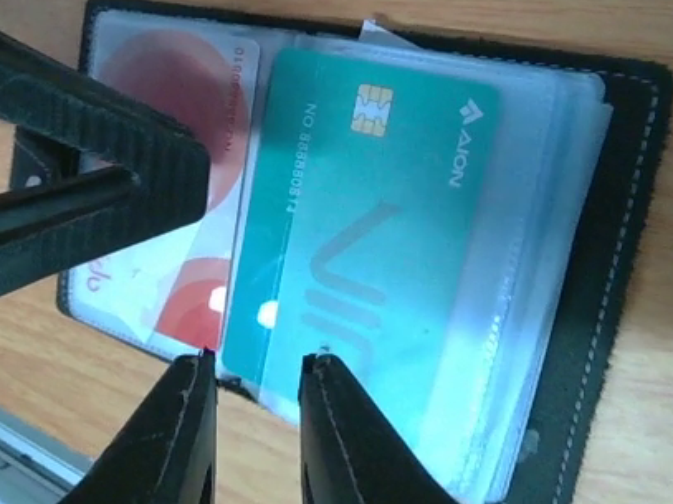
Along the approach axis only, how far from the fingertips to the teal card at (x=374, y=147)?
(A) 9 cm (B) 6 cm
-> B
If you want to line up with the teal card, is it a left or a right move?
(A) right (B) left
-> A
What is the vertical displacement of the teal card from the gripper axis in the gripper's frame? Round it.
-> up: 1 cm
